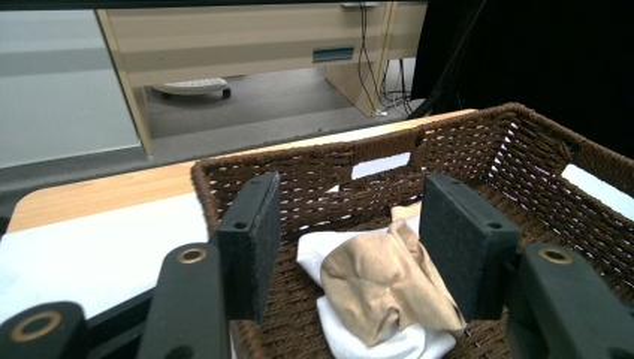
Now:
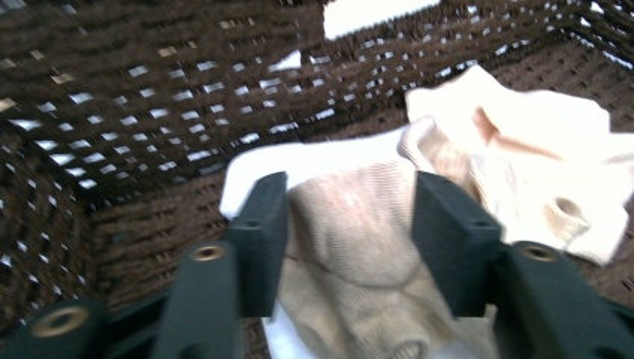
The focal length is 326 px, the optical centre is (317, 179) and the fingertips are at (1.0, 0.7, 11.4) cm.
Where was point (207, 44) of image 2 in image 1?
[300, 180]
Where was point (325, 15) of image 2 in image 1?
[353, 170]
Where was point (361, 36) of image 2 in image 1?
[368, 179]
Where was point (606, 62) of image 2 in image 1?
[503, 197]
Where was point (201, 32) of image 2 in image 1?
[300, 175]
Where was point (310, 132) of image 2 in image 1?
[337, 226]
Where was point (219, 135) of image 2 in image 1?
[291, 224]
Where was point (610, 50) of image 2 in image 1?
[505, 191]
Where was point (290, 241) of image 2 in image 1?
[340, 268]
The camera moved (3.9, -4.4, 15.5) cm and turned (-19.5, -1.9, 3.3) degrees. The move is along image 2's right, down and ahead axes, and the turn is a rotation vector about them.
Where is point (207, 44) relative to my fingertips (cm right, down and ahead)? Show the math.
In image 1: (300, 180)
Lens distortion: small
Corrected for the turn = (300, 180) rotated by (19.5, 1.9, -3.3) degrees = (307, 66)
Parallax in x = 307 - 207 = 100 px
Pixels from centre = 307 - 317 = -10 px
Depth = (focal length * move right - pixels from centre * move ahead) / parallax = (326 * 3.9 - (-10) * 15.5) / 100 = (1271.4 - (-155)) / 100 = 1426.4 / 100 = 14.3 cm
Right of the camera ~ -4.9 cm
Down from the camera ~ -6.0 cm
Offset = (right, down, depth) - fingertips = (-4.9, -6.0, 14.3) - (1.0, 0.7, 11.4) = (-5.9, -6.7, 2.9) cm
Between the fingers? no
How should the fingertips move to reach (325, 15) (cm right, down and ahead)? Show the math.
In image 1: (353, 170)
Lens distortion: small
Corrected for the turn = (353, 170) rotated by (19.5, 1.9, -3.3) degrees = (363, 50)
Parallax in x = 363 - 325 = 38 px
Pixels from centre = 363 - 317 = 46 px
Depth = (focal length * move right - pixels from centre * move ahead) / parallax = (326 * 3.9 - 46 * 15.5) / 38 = (1271.4 - 713) / 38 = 558.4 / 38 = 14.7 cm
Right of the camera = (x - centre x) * depth / focal length = (325 - 317) * 14.7 / 326 = 0.4 cm
Down from the camera = (y - centre y) * depth / focal length = (15 - 179) * 14.7 / 326 = -7.4 cm
Offset = (right, down, depth) - fingertips = (0.4, -7.4, 14.7) - (1.0, 0.7, 11.4) = (-0.6, -8.1, 3.3) cm
Between the fingers? no
